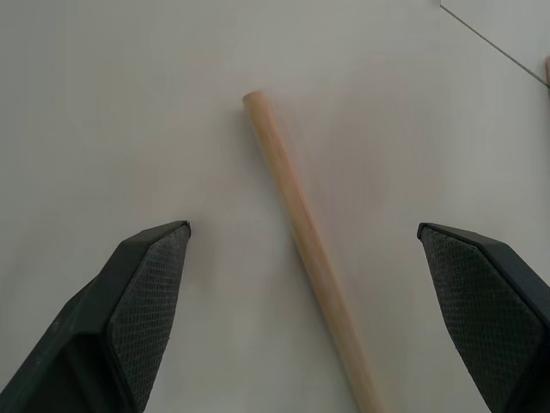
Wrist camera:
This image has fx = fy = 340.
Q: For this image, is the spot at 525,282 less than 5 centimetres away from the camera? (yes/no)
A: no
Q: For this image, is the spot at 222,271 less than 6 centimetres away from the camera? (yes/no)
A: no
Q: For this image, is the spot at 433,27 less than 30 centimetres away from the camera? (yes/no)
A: yes
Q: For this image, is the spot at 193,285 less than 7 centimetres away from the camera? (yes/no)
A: no
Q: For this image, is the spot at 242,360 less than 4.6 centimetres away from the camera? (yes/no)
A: no
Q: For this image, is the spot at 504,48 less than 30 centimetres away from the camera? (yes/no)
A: yes
